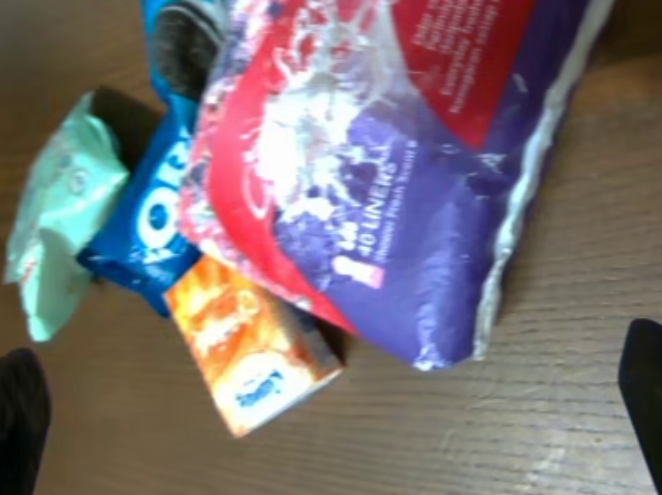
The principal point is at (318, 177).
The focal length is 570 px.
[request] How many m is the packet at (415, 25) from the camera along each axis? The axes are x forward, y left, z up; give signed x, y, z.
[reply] [0.158, -0.027, 0.042]
